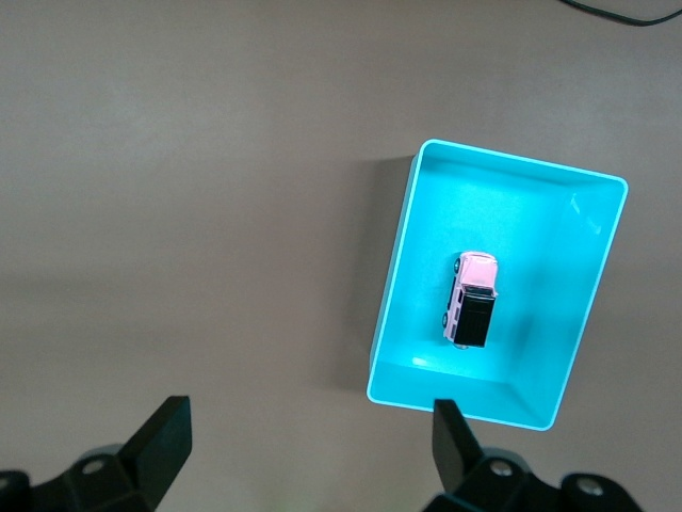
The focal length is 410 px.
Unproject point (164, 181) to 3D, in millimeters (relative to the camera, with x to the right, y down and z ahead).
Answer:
(-242, -103, 556)

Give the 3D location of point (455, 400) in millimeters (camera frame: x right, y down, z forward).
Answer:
(147, 188, 541)

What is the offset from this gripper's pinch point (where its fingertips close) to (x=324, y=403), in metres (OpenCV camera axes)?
(-0.018, 0.159, 0.453)

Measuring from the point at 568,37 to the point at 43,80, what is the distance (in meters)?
0.681

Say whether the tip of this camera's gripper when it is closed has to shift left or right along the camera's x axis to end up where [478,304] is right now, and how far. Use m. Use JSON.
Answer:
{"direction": "right", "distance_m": 0.187}

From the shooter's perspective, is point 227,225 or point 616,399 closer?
point 227,225

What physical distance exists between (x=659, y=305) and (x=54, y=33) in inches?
35.37

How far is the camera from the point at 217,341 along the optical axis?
1.962 ft

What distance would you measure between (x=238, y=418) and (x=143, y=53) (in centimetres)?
52.4

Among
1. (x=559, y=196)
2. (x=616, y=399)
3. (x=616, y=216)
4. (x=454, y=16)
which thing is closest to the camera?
(x=616, y=216)

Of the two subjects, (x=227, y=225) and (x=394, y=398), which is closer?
(x=394, y=398)

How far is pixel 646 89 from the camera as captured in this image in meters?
0.534

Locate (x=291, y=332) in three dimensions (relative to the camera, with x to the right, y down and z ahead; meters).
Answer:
(-0.075, 0.107, 0.595)

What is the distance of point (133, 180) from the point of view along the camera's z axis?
0.555 m

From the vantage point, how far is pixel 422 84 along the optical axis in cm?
53.3

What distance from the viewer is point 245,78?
0.532m

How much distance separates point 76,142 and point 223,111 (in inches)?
7.99

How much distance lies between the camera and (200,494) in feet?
2.117

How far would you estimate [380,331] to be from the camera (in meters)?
0.494

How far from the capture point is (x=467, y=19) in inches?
20.43

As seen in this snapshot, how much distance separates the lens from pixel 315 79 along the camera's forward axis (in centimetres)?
53.2

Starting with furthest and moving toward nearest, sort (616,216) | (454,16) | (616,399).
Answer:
(616,399) → (454,16) → (616,216)

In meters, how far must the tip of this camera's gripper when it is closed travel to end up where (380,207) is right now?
0.424

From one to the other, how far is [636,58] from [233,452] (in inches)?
31.04

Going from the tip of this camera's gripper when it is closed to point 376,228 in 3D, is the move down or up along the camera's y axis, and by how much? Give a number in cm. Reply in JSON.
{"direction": "up", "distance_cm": 9.9}

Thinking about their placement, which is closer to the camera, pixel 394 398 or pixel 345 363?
pixel 394 398

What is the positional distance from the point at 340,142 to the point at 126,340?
0.419 m
